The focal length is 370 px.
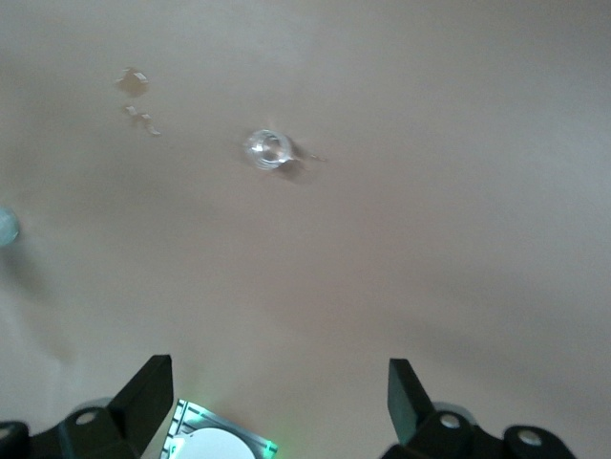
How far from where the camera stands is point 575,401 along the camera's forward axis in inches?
20.45

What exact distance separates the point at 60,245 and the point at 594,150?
2.639 ft

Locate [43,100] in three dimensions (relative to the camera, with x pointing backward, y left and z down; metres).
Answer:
(-0.571, 0.413, -0.203)

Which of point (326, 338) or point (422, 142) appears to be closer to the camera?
point (422, 142)

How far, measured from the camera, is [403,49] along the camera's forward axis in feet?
1.491

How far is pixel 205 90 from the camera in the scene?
1.692 ft

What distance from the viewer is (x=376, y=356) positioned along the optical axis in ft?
1.852

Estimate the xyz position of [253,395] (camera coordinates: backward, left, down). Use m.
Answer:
(-0.628, 0.093, 0.280)

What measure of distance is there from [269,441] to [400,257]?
16.03 inches

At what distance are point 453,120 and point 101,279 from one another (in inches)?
23.91

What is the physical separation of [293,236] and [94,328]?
0.419 metres

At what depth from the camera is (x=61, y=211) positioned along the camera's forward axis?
615mm

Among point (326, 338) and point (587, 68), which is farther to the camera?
point (326, 338)

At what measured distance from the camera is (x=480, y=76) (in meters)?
0.445

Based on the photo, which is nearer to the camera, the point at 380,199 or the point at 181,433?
the point at 380,199

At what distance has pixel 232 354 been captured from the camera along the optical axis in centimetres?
61.6

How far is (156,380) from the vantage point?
0.133m

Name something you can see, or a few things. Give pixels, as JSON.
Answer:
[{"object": "small clear glass", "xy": [266, 149]}]
